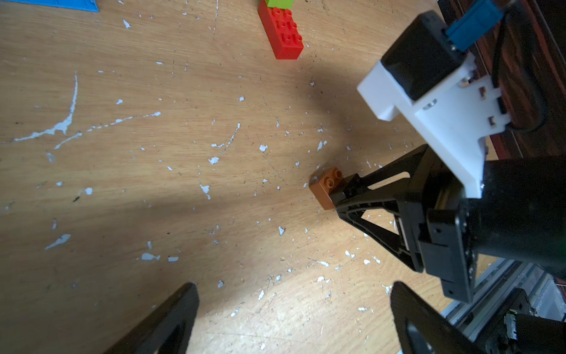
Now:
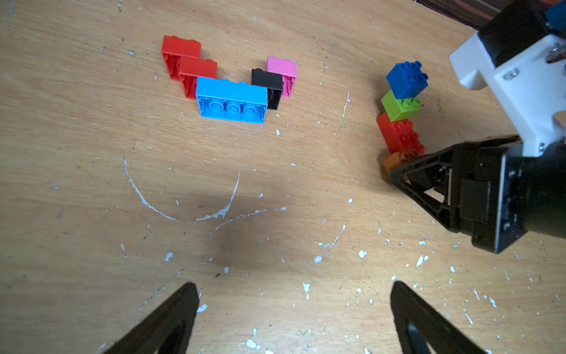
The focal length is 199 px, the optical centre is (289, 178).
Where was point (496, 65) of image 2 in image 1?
moved
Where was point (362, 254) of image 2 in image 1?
[261, 147]
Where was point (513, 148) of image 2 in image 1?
moved
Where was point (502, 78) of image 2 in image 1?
moved
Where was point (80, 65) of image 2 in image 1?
out of view
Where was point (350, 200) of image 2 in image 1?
[241, 98]
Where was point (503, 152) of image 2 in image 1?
moved
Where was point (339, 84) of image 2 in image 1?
out of view
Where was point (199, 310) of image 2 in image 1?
[58, 242]
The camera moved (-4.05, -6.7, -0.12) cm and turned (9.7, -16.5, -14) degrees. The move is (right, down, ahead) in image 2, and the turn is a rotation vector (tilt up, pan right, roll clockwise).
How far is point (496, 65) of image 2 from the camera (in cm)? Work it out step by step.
Same point in image 1: it moved, so can't triangulate
Depth ~ 12.4 cm
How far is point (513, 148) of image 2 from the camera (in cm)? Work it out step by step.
Same point in image 1: it moved, so can't triangulate
Depth ~ 11.8 cm
